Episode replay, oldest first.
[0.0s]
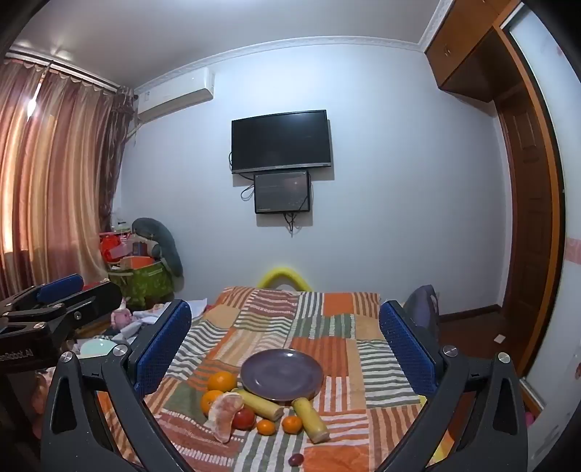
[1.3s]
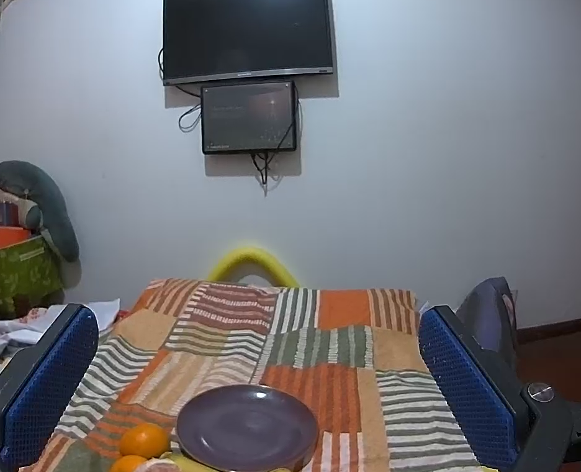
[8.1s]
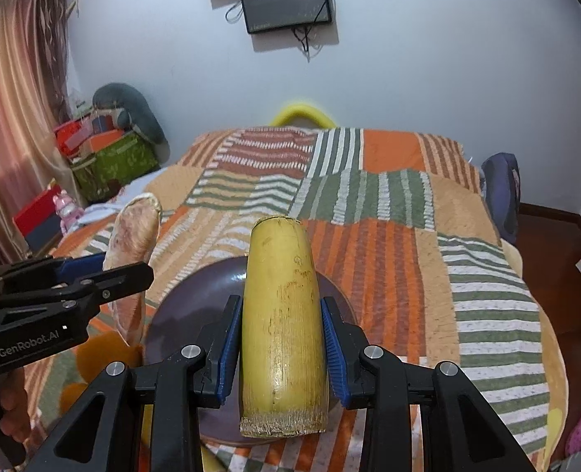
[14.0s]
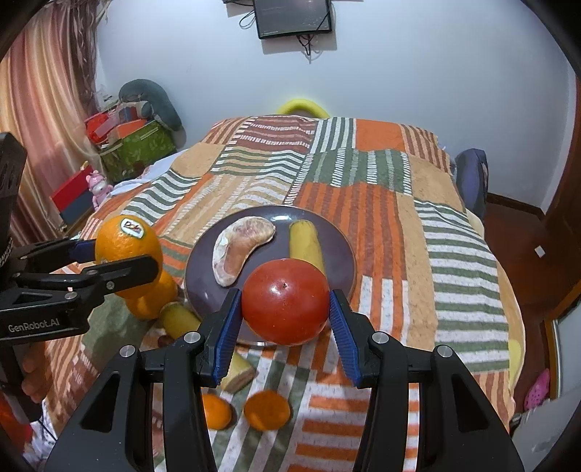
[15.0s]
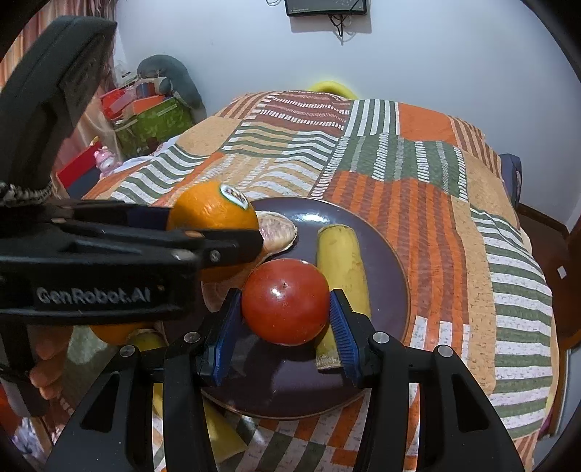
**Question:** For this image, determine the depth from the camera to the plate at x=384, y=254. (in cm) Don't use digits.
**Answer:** Eighteen centimetres

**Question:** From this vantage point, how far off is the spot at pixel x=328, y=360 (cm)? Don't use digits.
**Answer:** Eleven centimetres

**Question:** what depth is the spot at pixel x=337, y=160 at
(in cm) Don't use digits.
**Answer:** Thirty-one centimetres

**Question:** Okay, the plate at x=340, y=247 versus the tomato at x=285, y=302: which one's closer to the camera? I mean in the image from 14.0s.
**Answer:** The tomato

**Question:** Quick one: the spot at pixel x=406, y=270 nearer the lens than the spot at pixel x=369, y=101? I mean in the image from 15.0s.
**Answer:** Yes

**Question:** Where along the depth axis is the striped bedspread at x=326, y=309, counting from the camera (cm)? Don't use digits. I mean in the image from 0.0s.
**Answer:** Seventy-nine centimetres

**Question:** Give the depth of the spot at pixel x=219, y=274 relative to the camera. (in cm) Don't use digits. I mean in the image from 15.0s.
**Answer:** Thirteen centimetres

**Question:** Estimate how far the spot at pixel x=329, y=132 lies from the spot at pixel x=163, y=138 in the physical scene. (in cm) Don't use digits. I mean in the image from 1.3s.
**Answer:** Seventy-three centimetres

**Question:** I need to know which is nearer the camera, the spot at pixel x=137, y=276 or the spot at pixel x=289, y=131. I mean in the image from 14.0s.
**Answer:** The spot at pixel x=137, y=276

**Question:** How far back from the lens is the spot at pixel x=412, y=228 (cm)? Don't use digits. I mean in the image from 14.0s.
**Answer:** Twenty-eight centimetres

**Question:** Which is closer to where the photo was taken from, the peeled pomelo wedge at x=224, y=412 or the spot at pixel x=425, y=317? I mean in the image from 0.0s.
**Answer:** The peeled pomelo wedge at x=224, y=412

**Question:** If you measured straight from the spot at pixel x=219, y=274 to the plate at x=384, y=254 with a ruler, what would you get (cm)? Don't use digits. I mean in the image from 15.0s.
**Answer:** Thirteen centimetres

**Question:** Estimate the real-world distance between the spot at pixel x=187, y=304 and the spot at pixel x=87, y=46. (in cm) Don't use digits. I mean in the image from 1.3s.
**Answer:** One hundred fifty centimetres

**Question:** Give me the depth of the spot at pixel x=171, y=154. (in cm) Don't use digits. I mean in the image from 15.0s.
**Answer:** Thirty-five centimetres

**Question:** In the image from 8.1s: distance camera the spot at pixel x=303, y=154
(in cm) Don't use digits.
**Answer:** Fifty centimetres

